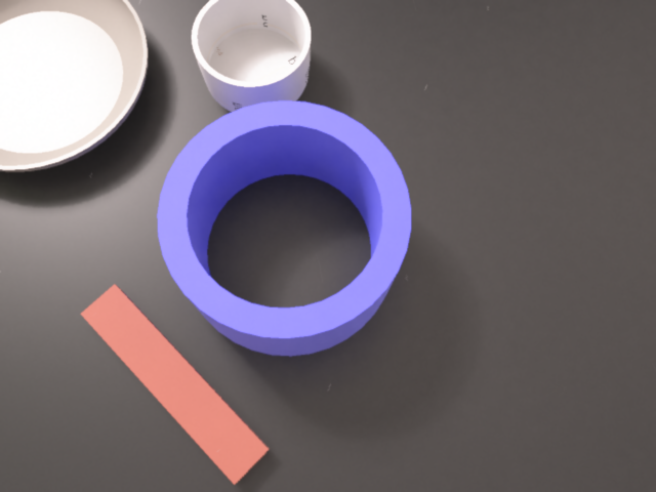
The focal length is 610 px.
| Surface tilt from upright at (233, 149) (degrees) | 0 |
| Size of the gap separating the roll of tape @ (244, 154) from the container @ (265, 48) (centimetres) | 2.0 |
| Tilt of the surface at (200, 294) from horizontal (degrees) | 0 |
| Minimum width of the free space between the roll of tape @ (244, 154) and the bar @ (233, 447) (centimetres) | 1.8 |
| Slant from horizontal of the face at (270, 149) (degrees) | 90 |
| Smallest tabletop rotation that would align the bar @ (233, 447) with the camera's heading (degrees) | 50 |
